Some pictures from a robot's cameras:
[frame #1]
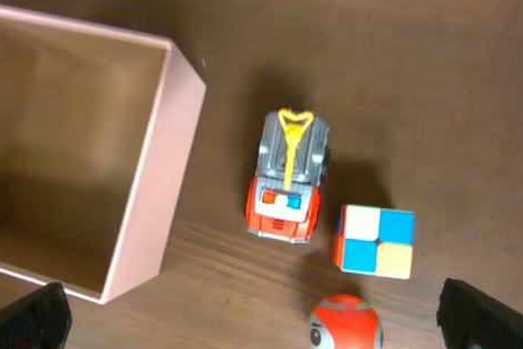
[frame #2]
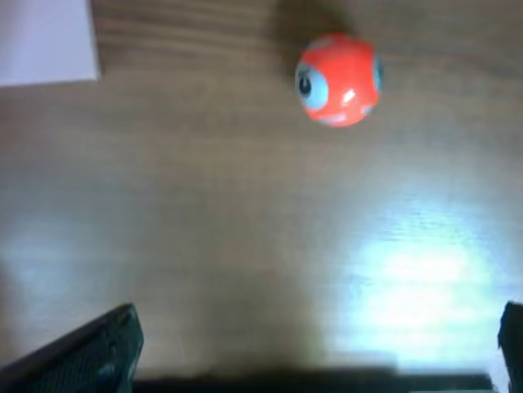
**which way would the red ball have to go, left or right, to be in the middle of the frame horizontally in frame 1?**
left

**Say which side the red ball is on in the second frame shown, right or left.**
right

